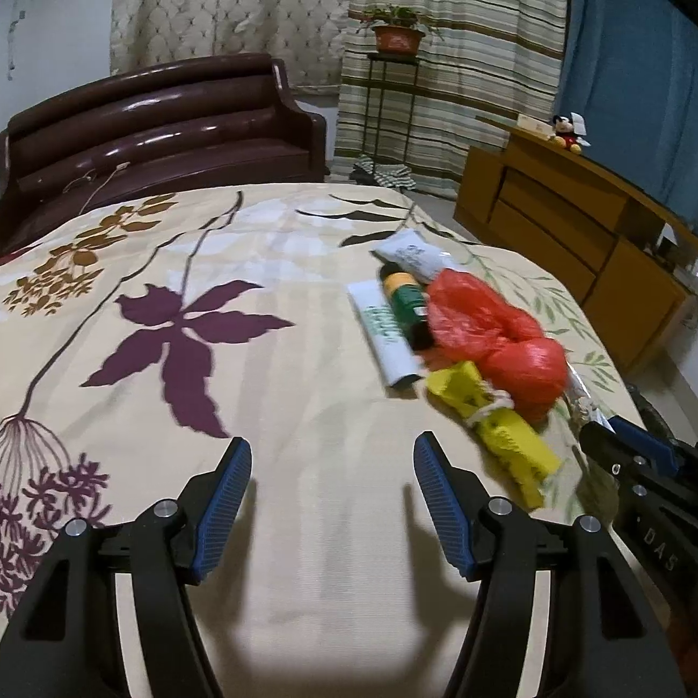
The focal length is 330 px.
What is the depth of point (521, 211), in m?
1.244
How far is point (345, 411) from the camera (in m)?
0.160
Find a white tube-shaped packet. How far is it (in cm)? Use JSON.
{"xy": [400, 366], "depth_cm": 16.5}
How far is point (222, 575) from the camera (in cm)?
10.4
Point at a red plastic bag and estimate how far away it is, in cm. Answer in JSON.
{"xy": [474, 326], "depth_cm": 16.4}
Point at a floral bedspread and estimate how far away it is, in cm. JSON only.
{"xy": [89, 371], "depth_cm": 16.0}
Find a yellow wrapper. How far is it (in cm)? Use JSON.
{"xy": [528, 459], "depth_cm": 12.1}
